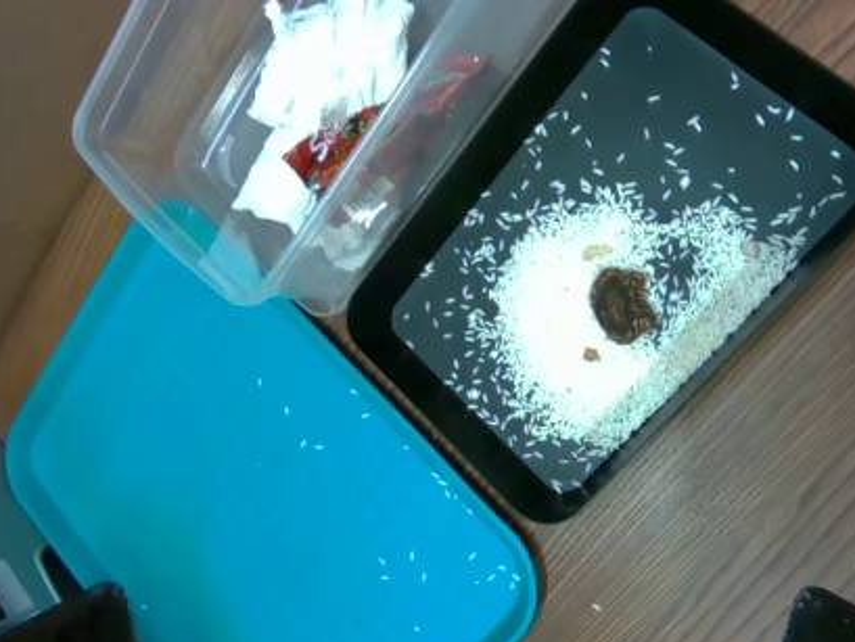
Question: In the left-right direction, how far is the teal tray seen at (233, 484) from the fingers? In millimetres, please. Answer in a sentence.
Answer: The off-center distance of the teal tray seen at (233, 484) from the gripper centerline is 168 millimetres to the left.

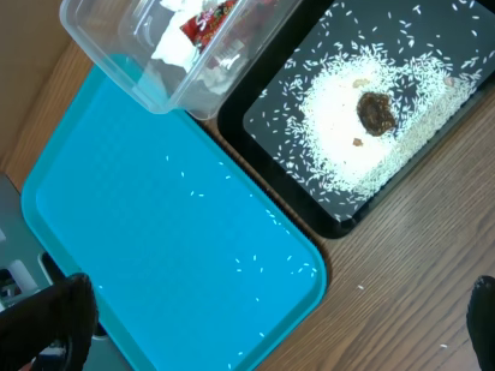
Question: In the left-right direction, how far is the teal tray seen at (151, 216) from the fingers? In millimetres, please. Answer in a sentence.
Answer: The off-center distance of the teal tray seen at (151, 216) from the gripper centerline is 168 millimetres to the left.

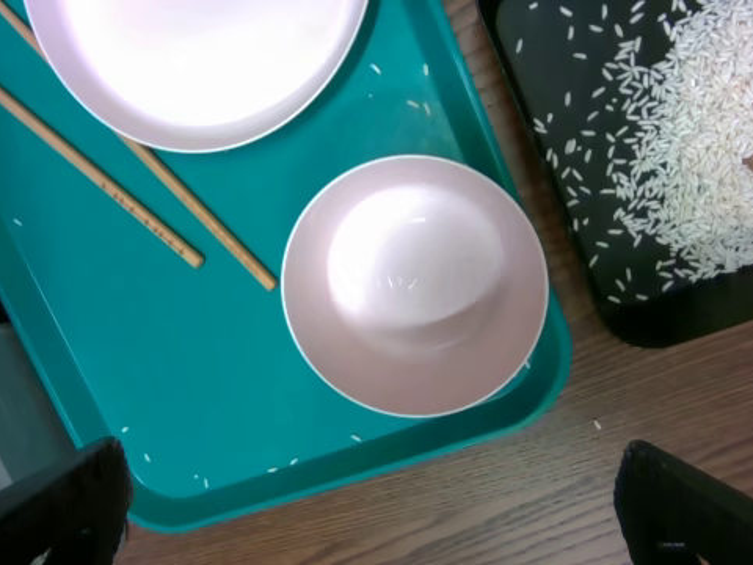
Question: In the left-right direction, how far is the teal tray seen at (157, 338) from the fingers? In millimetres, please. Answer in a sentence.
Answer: The off-center distance of the teal tray seen at (157, 338) from the gripper centerline is 133 millimetres to the left.

